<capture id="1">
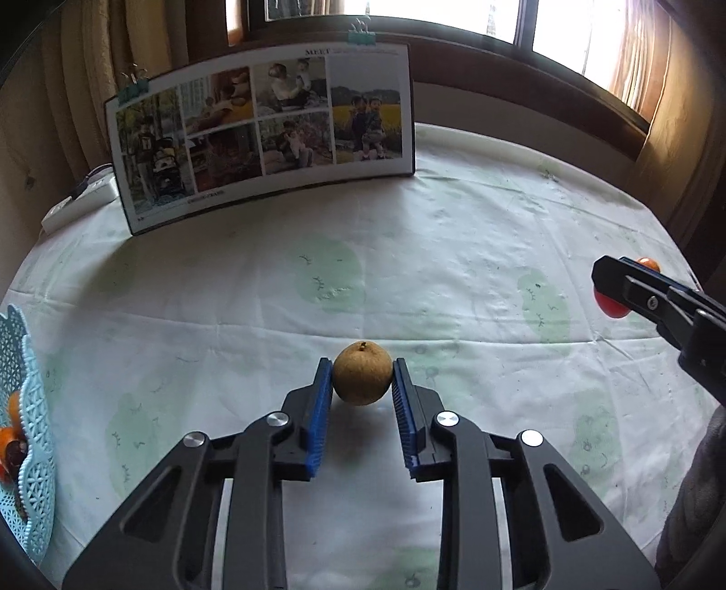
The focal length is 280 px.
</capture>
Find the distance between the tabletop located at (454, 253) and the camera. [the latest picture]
The depth is 0.191 m.

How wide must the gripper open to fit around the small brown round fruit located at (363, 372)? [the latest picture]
0.024 m, roughly.

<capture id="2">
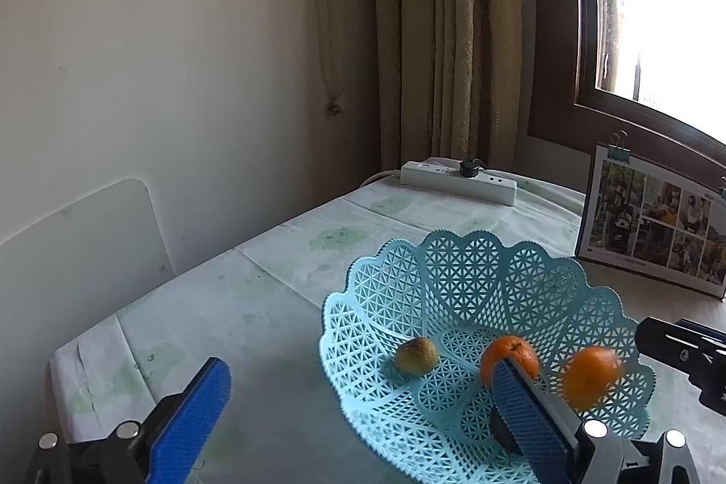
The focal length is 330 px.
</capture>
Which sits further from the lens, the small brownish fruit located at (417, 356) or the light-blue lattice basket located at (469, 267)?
The light-blue lattice basket, I'd say.

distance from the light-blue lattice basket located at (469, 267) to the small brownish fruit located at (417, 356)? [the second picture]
The distance is about 0.102 m.

